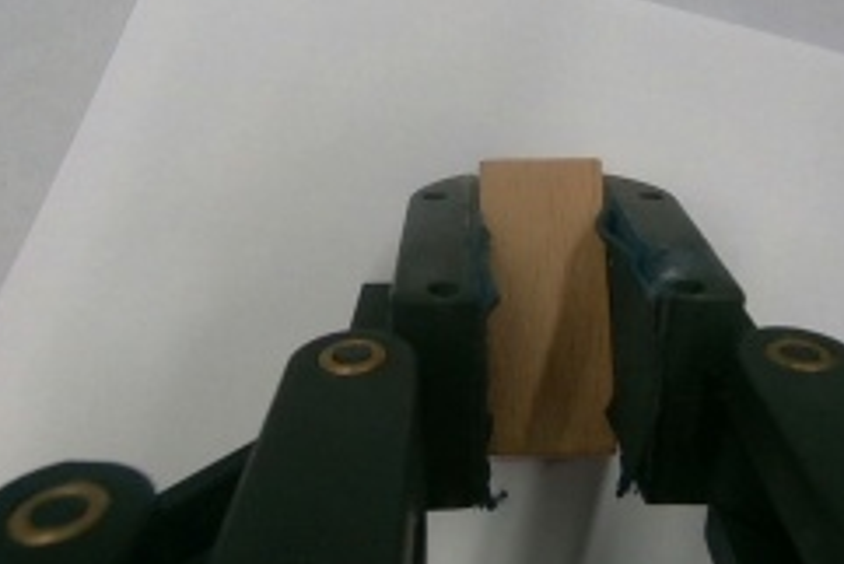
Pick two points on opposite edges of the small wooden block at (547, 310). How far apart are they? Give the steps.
Actual size ≈ 3.9 cm
Edges: (543, 158), (551, 455)
Apparent size = √((551 − 543)² + (455 − 158)²) = 297 px
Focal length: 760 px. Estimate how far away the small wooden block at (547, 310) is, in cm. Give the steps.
Distance = focal length × actual size ÷ apparent size = 760 × 3.9 ÷ 297 = 10.0 cm
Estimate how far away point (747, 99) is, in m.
0.118
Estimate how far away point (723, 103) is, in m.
0.118
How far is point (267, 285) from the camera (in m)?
0.112
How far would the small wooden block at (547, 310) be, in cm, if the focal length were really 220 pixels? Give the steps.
Distance = focal length × actual size ÷ apparent size = 220 × 3.9 ÷ 297 = 2.9 cm
